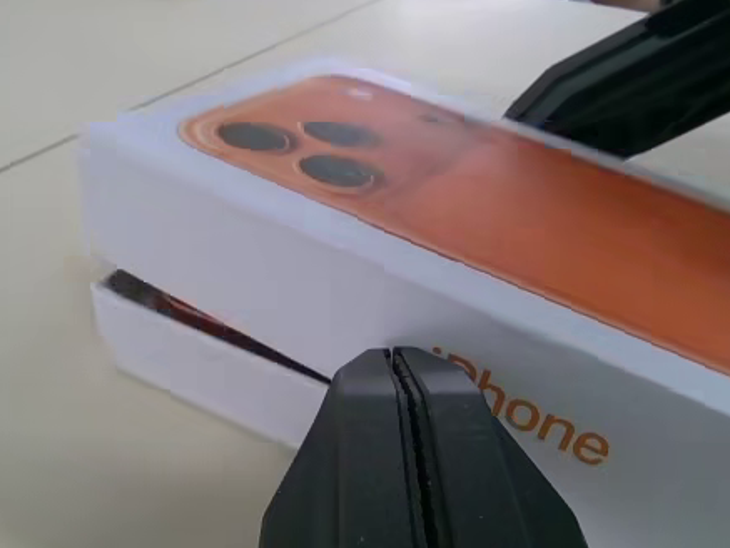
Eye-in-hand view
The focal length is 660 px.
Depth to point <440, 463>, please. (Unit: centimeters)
Around 6.7 centimeters
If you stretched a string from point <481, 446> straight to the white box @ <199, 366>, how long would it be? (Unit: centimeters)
Around 7.5 centimeters
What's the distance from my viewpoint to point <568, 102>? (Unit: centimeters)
Around 17.3 centimeters
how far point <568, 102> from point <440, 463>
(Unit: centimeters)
Around 13.1 centimeters
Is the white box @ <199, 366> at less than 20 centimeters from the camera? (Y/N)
Y
